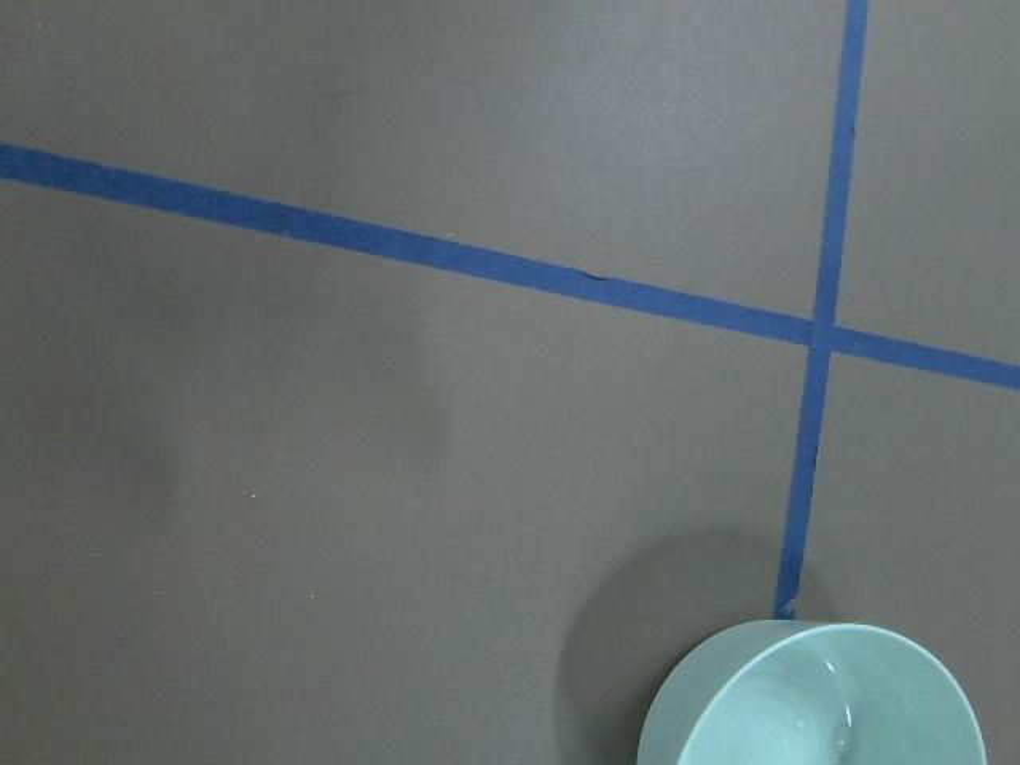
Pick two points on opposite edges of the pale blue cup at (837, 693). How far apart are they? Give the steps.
Actual span ≈ 9.9 cm
Edge pixels: (659, 693), (961, 693)
Span in pixels = 961 - 659 = 302 px
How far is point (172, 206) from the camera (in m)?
0.228
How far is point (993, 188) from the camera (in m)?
0.306
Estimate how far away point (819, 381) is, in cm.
28.5
